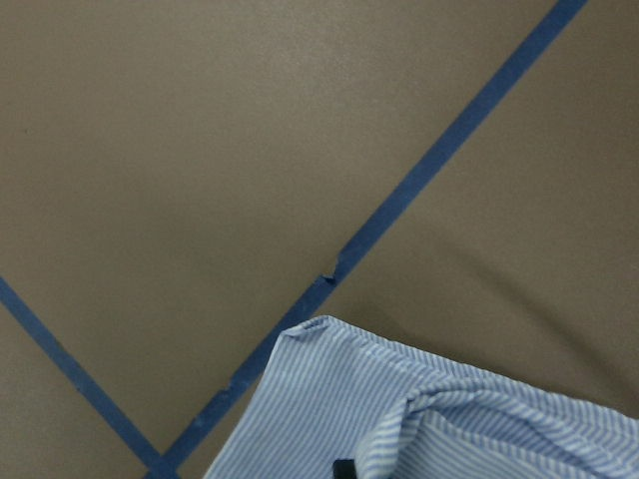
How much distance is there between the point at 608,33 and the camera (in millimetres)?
199

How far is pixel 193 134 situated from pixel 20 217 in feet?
0.37

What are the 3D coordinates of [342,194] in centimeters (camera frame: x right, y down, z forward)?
(1.0, -2.0, 21.5)

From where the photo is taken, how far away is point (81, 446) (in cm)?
23.6

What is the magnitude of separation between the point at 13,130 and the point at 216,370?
0.18 meters

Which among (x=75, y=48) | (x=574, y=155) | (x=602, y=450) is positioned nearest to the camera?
(x=602, y=450)

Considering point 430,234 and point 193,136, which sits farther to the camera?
point 193,136

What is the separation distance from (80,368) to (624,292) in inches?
10.19

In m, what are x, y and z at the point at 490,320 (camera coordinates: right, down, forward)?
(0.073, 0.036, 0.199)

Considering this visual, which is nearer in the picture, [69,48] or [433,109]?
[433,109]

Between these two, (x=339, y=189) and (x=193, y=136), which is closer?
(x=339, y=189)

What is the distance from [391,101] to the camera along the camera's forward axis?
21.2 cm

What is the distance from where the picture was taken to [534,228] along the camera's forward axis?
0.20 m

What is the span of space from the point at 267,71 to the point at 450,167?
0.10 meters

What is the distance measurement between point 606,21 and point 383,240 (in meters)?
0.14

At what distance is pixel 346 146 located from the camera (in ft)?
0.71

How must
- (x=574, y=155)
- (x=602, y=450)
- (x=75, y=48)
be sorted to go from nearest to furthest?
(x=602, y=450) < (x=574, y=155) < (x=75, y=48)

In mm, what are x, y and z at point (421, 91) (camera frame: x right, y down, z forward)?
(46, -66, 209)

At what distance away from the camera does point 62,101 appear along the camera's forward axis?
25.7cm

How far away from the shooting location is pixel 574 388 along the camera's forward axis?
0.19 meters

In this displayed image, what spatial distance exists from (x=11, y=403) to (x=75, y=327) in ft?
0.19

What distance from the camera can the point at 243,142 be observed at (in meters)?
0.23

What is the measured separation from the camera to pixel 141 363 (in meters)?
0.23
